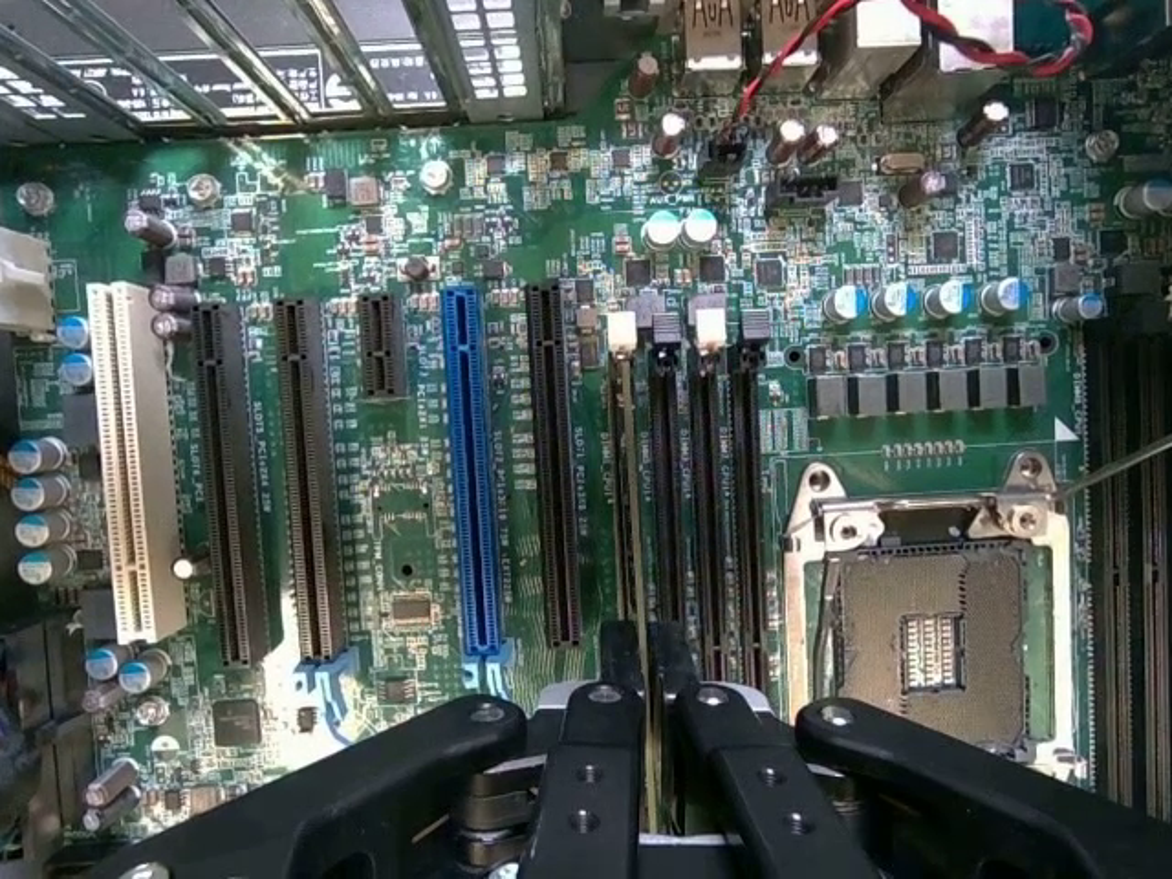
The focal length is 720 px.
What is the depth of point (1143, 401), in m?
0.184
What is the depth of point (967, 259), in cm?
18.5
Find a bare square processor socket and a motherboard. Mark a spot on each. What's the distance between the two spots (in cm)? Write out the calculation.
Bare square processor socket: at (933, 632), depth ≈ 18.8 cm
Motherboard: at (422, 460), depth ≈ 18.6 cm
Offset in the image plane ≈ 14.1 cm
Depth offset = 18.8 - 18.6 = 0.2 cm
Distance = √(offset in the image plane² + depth offset²) = √(14.1² + 0.2²) = 14.1 cm
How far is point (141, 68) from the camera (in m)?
0.148
